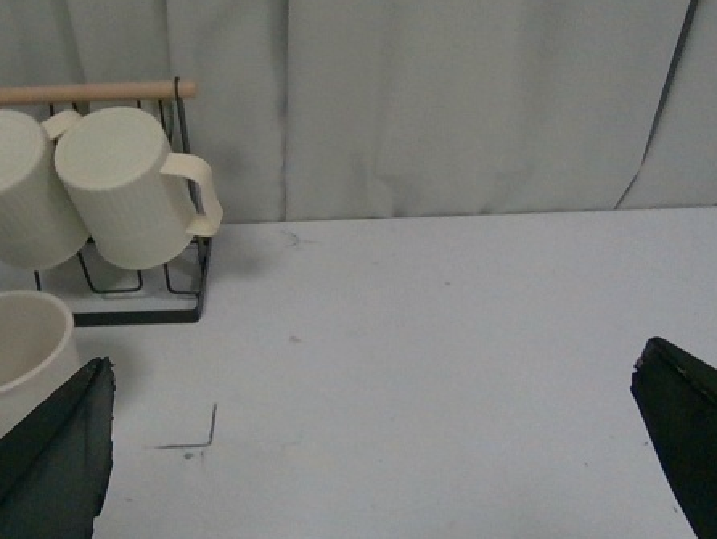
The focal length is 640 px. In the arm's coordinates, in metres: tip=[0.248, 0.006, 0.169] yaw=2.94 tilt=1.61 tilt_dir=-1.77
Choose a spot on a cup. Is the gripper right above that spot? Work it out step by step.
Cup: pixel (119, 169)
Spot straight below the gripper: below the picture
Offset right in the picture ≈ -0.127 m
Offset up in the picture ≈ 0.304 m
Picture right, in the arm's axes = (cos(yaw), sin(yaw)) = (cos(2.94), sin(2.94)) = (-0.980, 0.200)
Picture up, in the arm's axes = (-sin(yaw), cos(yaw)) = (-0.200, -0.980)
Move = offset right × picture right + offset up × picture up = -0.127 × (-0.980, 0.200) + 0.304 × (-0.200, -0.980) = (0.064, -0.323) m
Goal = tip + move = (0.248, 0.006) + (0.064, -0.323) = (0.312, -0.317) m
Length of the move = √(0.064² + (-0.323)²) = 0.329 m
Lined up (within 0.02 m)? 0.329 ≥ 0.02, so no
